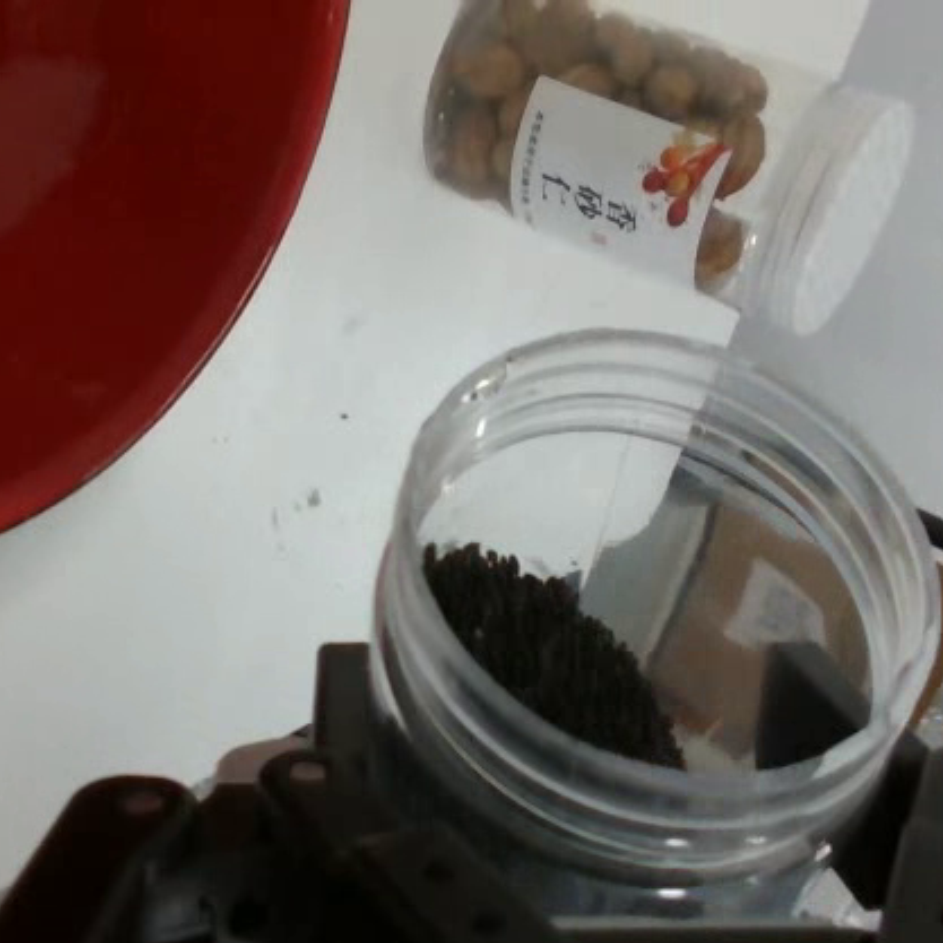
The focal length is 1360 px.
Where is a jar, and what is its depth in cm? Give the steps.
Position in the image: (727, 170)
Edge pixels: (437, 74), (881, 229)
Apparent size = √((881 - 437)² + (229 - 74)²) = 470 px
Physical size ≈ 13.1 cm
Depth = focal length · physical size / apparent size = 1360 · 13.1 / 470 = 37.9 cm
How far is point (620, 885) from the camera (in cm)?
15.1
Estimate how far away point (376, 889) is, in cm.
11.4
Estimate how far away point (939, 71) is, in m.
1.02
